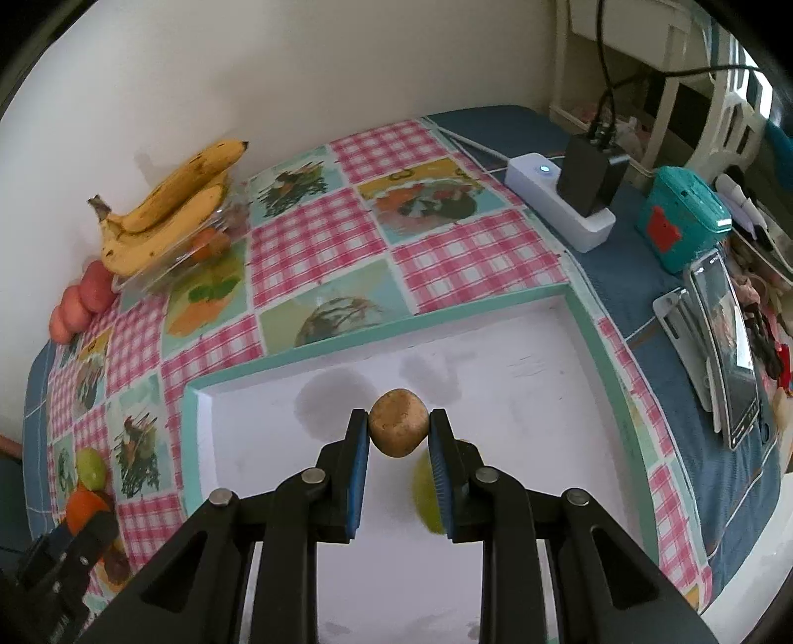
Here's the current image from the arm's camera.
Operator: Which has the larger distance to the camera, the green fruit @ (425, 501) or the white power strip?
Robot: Probably the white power strip.
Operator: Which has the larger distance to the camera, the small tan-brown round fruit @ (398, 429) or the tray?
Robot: Probably the tray.
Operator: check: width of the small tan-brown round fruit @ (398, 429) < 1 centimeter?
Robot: no
